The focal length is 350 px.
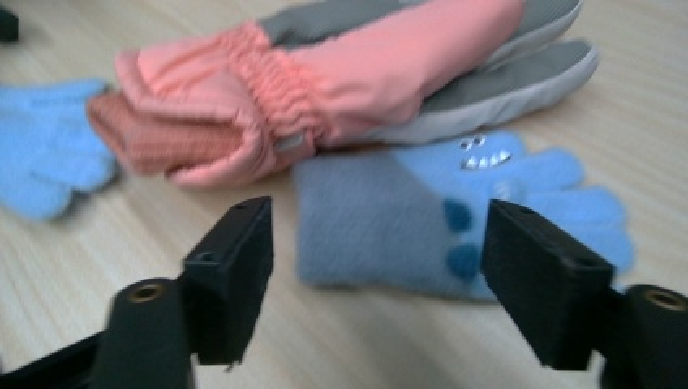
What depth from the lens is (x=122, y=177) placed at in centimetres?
16.8

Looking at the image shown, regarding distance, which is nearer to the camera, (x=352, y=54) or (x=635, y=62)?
(x=352, y=54)

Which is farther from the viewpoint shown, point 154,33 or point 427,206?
point 154,33

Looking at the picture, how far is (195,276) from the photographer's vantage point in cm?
6.5

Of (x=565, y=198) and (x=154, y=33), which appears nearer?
(x=565, y=198)

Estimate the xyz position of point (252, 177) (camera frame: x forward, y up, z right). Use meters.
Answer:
(0.133, 0.006, -0.034)

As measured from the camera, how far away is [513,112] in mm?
161

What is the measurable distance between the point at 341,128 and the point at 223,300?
90mm

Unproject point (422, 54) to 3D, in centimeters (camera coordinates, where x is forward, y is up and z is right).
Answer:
(13.3, 5.3, 3.0)

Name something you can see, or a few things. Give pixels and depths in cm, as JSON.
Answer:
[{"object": "pink glove", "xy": [365, 73], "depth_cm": 13.1}, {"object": "blue glove", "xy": [390, 219], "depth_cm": 13.4}]

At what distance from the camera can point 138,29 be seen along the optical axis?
0.22m

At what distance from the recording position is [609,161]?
0.533 feet

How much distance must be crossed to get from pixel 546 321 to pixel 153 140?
12.5 cm

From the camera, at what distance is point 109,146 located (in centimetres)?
14.0

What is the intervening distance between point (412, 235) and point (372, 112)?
4.9cm

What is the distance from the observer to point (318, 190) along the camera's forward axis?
0.14 metres

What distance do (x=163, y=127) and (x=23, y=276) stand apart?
0.309ft

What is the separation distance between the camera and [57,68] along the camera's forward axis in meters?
0.21
